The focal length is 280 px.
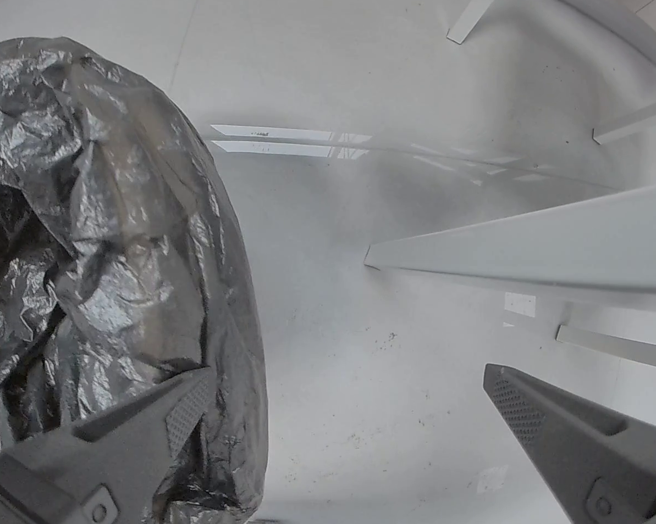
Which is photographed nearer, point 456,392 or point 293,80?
point 293,80

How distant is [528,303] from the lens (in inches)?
14.26

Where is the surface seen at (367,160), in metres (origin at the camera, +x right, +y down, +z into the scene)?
(0.048, -0.125, 0.333)

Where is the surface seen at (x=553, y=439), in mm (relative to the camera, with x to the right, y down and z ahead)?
(54, 46, 52)

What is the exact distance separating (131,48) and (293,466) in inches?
24.60

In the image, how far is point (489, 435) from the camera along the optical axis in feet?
1.203

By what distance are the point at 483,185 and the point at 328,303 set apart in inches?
10.29

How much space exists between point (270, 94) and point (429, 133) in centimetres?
21.3

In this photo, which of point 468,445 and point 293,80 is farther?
point 468,445

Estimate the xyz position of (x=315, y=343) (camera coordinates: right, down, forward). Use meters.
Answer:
(-0.015, 0.097, 0.336)

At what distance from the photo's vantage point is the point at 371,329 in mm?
341

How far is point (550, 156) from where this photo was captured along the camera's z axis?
35.8 centimetres

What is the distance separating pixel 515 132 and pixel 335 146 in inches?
11.08

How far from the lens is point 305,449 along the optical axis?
1.113 ft

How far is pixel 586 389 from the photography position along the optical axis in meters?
0.388

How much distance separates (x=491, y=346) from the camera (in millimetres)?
359

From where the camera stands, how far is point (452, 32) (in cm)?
32.3

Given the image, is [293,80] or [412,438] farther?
[412,438]

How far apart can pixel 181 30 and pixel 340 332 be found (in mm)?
469

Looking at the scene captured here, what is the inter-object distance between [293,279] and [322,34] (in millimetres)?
334

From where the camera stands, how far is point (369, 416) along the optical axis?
1.133 feet
